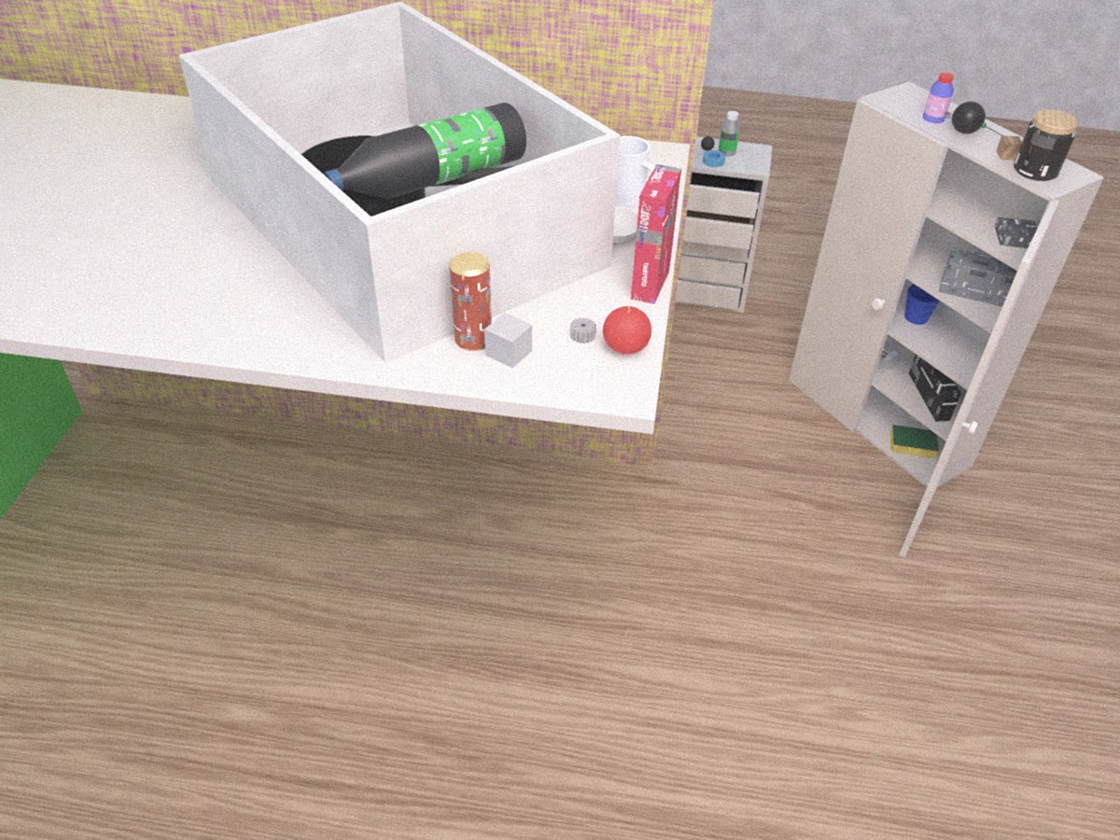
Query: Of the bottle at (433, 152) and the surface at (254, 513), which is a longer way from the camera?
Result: surface at (254, 513)
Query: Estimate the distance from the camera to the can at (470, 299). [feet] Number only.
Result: 4.2
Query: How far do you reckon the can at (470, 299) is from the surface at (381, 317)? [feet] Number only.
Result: 0.4
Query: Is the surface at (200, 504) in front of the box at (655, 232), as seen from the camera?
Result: no
